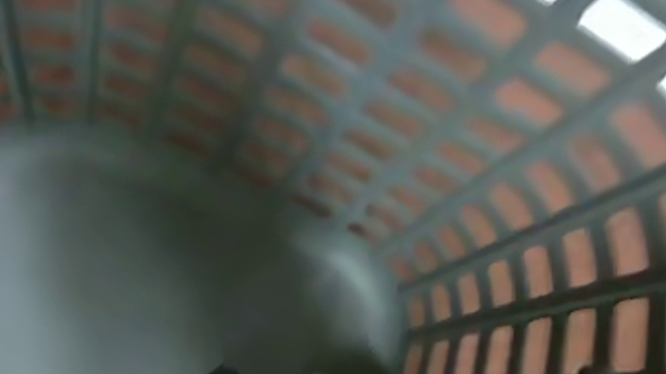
Verify: the spot at (621, 111) has smaller depth from the camera than the spot at (213, 111). Yes.
Verify: the spot at (420, 233) has smaller depth from the camera than the spot at (235, 48). No.
How far back from the lens is the spot at (547, 118)? Tell me briefly. Maybe 20.8 cm.
Estimate depth: the spot at (55, 19). Tell me briefly. The camera is 23.7 cm from the spot at (55, 19).
Need depth of the spot at (568, 251) from the camera. Tell me briefly. 22.8 cm from the camera.
